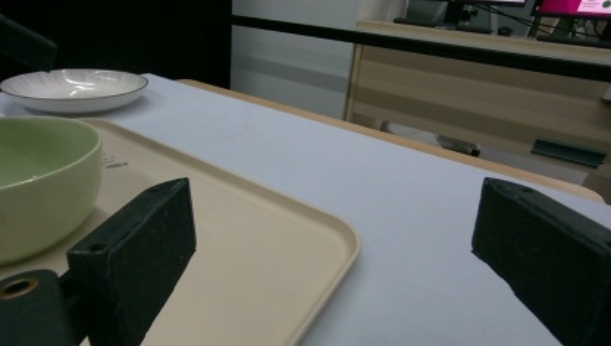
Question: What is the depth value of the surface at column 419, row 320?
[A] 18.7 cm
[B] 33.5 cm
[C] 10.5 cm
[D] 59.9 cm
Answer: [A] 18.7 cm

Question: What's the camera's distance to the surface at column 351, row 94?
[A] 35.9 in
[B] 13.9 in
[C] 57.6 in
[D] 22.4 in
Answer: [C] 57.6 in

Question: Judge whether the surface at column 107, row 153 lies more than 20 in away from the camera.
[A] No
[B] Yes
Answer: [A] No

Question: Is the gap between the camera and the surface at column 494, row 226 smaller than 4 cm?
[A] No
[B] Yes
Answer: [A] No

